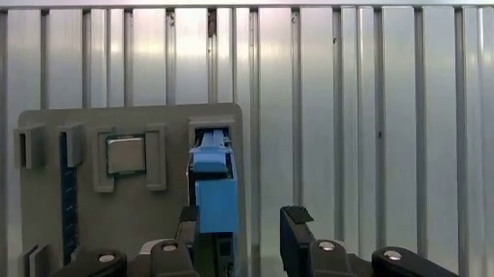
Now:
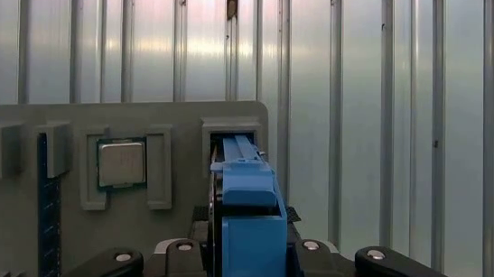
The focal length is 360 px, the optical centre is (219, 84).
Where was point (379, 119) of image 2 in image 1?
[332, 115]
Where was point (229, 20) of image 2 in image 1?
[210, 37]
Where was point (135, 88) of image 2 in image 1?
[135, 94]
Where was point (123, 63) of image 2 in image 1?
[125, 74]
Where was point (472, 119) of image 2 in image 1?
[407, 113]
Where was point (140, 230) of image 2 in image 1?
[141, 208]
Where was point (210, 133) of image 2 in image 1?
[195, 129]
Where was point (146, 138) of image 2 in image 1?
[145, 134]
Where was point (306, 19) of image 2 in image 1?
[272, 35]
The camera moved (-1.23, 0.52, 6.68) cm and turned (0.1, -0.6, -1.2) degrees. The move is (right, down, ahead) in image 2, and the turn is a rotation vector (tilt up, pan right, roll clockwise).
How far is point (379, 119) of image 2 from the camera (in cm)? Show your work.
Same point in image 1: (332, 115)
Lens distortion: small
With the camera's turn undone = (332, 115) rotated by (-0.1, 0.6, 1.2) degrees = (335, 118)
Parallax in x = 335 − 379 = -44 px
Pixels from centre = 335 − 219 = 116 px
Depth = (focal length × move right − pixels from centre × move ahead) / parallax = (360 × (-1.23) − 116 × 6.68) / (-44) = (-442.8 − 774.88) / (-44) = -1217.68 / (-44) = 27.7 cm
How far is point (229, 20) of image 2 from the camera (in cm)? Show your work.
Same point in image 1: (210, 37)
Lens distortion: small
With the camera's turn undone = (210, 37) rotated by (-0.1, 0.6, 1.2) degrees = (215, 38)
Parallax in y = 38 − 20 = 18 px
Pixels from centre = 38 − 84 = -46 px
Depth = (focal length × move down − pixels from centre × move ahead) / parallax = (360 × 0.52 − (-46) × 6.68) / 18 = (187.2 − (-307.28)) / 18 = 494.48 / 18 = 27.5 cm
